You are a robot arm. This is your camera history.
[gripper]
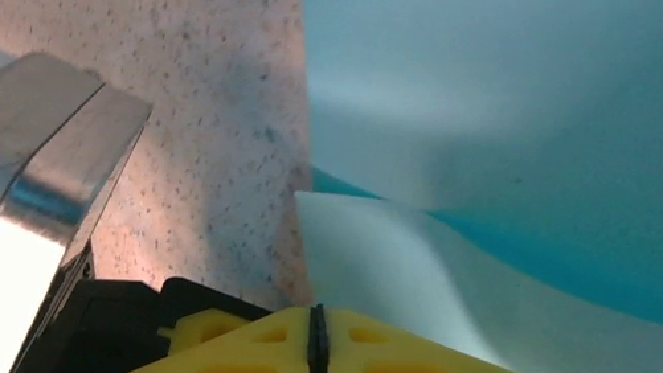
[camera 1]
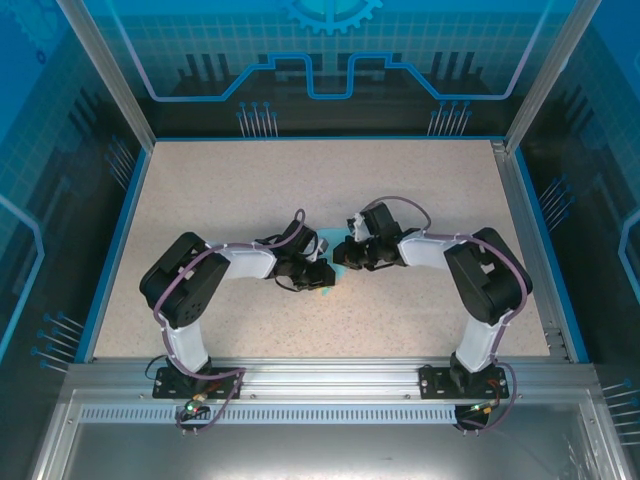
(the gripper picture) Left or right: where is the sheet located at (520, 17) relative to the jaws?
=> Right.
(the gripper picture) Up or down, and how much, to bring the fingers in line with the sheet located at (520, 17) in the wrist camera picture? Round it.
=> Up 0.05 meters.
